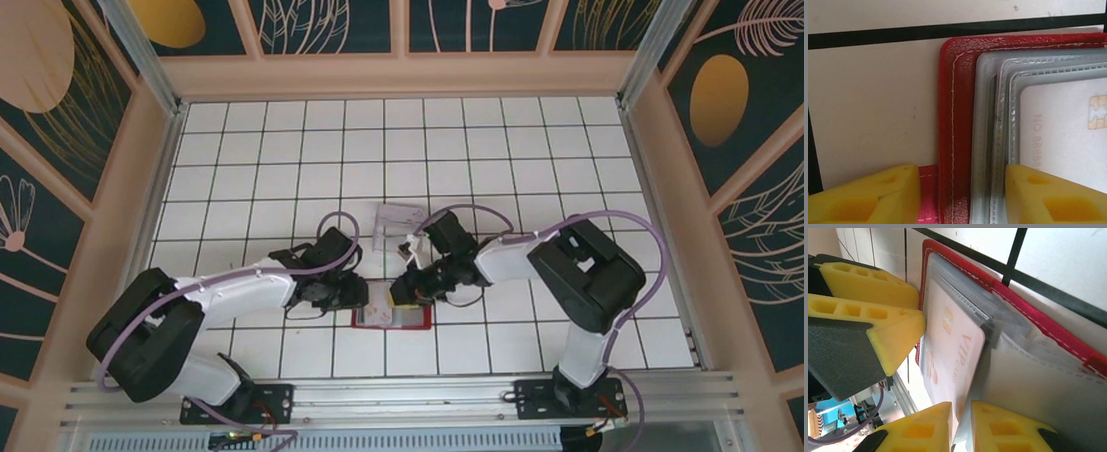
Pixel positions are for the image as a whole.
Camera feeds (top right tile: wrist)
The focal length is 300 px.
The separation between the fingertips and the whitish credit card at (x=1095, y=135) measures 4.4 centimetres.
